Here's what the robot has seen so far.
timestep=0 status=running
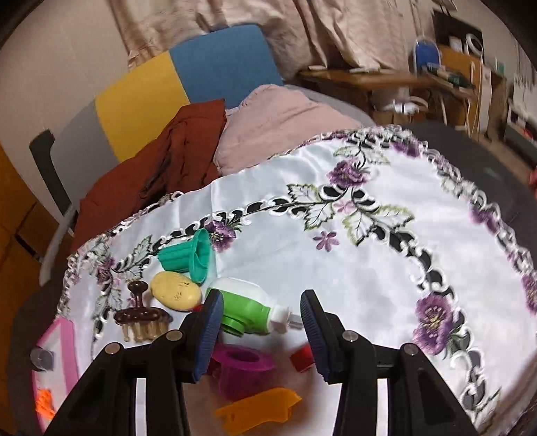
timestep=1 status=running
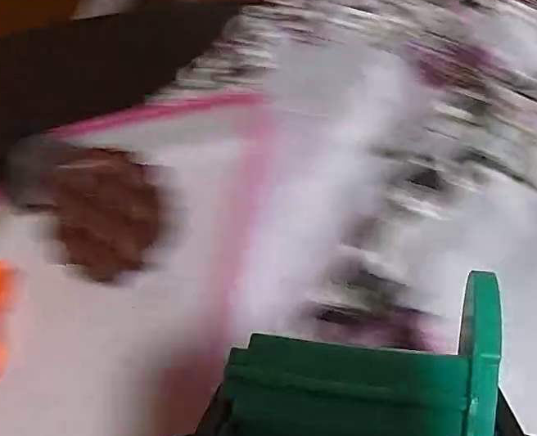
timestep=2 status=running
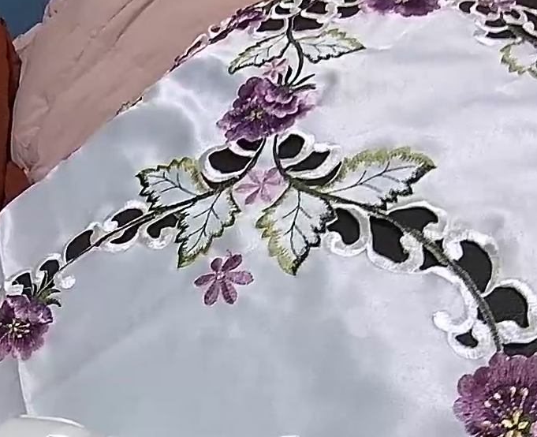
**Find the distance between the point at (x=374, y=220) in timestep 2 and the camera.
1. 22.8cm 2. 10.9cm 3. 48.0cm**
1. 22.8cm

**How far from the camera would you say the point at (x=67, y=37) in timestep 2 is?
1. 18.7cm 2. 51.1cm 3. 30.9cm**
2. 51.1cm

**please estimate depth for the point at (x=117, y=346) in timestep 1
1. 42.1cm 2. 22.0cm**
2. 22.0cm

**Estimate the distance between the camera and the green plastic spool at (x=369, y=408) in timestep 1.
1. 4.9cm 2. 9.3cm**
2. 9.3cm

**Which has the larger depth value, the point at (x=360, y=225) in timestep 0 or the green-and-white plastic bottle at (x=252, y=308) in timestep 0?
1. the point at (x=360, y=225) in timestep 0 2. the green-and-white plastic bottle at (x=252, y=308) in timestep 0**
1. the point at (x=360, y=225) in timestep 0

